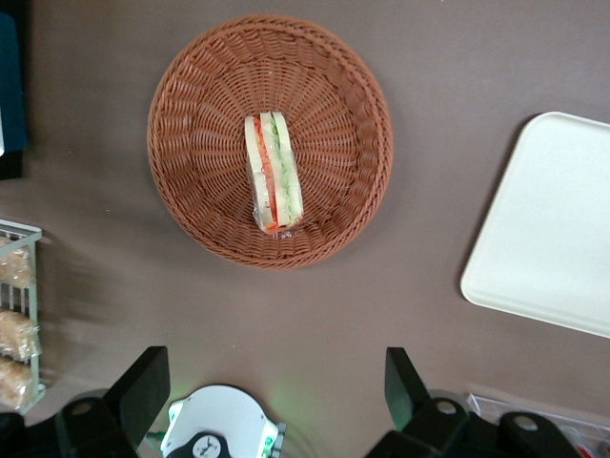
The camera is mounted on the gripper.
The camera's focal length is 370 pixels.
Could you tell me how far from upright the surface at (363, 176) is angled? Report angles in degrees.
27
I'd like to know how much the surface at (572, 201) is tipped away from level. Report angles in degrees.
0
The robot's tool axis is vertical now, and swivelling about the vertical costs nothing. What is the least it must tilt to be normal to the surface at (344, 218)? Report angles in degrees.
62
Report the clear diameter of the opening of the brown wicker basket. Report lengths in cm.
27.5
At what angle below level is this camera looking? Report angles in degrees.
72
